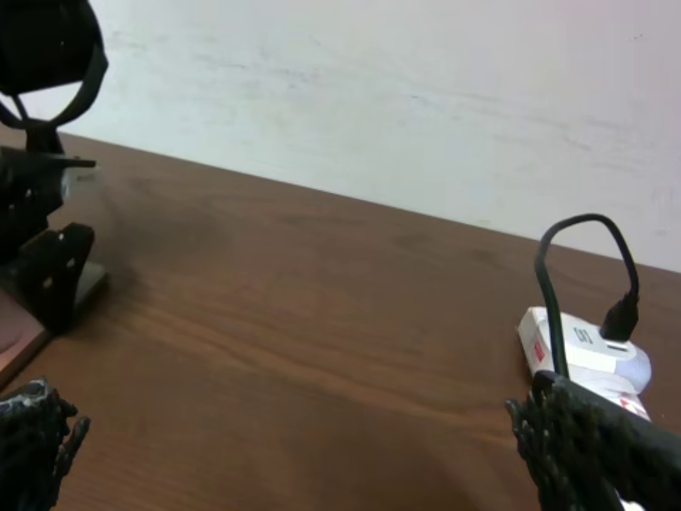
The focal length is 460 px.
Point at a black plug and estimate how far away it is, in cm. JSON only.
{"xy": [622, 317], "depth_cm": 30.8}
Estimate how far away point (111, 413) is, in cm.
27.8
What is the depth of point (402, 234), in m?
0.52
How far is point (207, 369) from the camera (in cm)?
31.8
